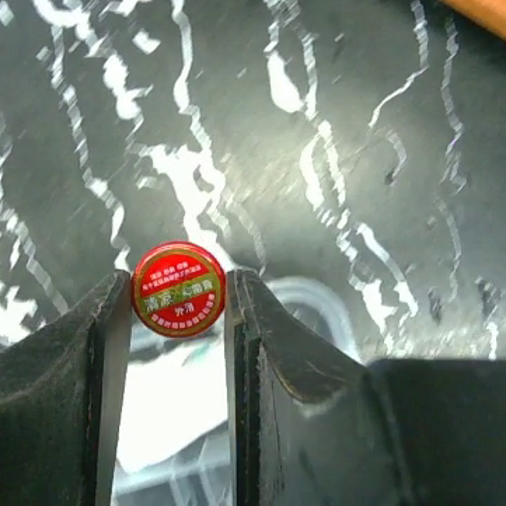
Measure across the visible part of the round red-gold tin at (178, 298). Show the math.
Actual size ≈ 2.6 cm
Edge pixels: (178, 241), (178, 337)
Size in the image = 337 - 241 = 96 px
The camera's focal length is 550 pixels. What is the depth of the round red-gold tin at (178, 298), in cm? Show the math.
Distance = focal length · actual size / size in the image = 550 · 2.6 / 96 = 14.9 cm
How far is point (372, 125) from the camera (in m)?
0.235
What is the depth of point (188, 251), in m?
0.149
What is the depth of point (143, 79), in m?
0.247
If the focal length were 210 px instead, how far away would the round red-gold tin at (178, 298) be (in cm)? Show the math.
Distance = focal length · actual size / size in the image = 210 · 2.6 / 96 = 5.7 cm
